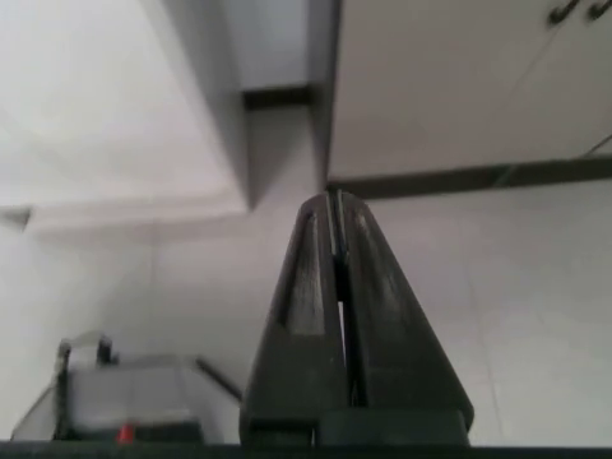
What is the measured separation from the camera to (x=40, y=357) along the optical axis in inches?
35.43

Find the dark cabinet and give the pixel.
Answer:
[497, 77]

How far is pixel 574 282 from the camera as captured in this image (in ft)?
3.154

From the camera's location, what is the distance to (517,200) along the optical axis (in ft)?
3.184

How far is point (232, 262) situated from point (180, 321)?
0.171 meters

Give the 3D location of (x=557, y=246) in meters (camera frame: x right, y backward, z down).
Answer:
(0.576, -0.963, 0.039)

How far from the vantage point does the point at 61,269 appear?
92.1cm

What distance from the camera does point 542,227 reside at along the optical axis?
965 mm

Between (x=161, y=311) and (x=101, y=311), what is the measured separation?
0.430 ft

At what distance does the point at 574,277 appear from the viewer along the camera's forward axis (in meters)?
0.962

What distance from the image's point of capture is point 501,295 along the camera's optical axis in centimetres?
95.3

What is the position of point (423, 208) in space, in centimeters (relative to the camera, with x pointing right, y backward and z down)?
(26.9, -96.2, -4.8)

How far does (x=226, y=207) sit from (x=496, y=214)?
617 millimetres

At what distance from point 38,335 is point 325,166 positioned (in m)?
0.727

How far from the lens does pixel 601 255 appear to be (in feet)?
3.169
